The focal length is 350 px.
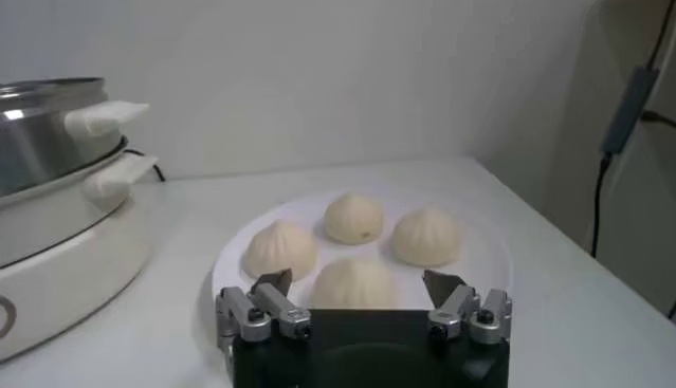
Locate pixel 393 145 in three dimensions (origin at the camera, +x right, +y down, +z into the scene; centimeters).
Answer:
(10.9, -9.6, 68.4)

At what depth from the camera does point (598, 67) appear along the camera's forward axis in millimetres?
638

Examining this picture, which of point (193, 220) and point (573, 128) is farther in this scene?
point (573, 128)

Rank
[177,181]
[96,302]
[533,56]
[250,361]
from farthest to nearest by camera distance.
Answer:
[177,181] > [533,56] > [96,302] > [250,361]

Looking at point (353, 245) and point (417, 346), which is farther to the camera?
point (353, 245)

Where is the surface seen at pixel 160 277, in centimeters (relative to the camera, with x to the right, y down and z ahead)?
(-21.4, 10.1, 41.7)

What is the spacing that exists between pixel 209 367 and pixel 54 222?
18.8 cm

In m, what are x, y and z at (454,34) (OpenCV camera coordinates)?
(0.204, -0.280, 0.603)

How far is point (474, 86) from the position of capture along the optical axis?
64.3cm

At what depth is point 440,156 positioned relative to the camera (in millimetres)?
704

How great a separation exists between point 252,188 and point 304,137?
13.8 cm

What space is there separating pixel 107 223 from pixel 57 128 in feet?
0.352

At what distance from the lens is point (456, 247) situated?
1.286 ft

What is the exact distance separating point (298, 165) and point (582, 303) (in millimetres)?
506

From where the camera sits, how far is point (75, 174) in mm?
312

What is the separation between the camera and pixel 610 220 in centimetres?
70.6

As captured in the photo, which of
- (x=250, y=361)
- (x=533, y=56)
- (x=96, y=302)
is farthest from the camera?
(x=533, y=56)

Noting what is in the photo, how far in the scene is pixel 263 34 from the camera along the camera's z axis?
0.592 metres

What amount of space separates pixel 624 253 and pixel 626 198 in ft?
0.375

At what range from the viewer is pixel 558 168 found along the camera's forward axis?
724mm

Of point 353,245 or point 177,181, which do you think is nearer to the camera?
point 353,245

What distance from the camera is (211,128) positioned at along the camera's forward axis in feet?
2.157

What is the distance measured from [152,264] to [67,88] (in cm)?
22.7
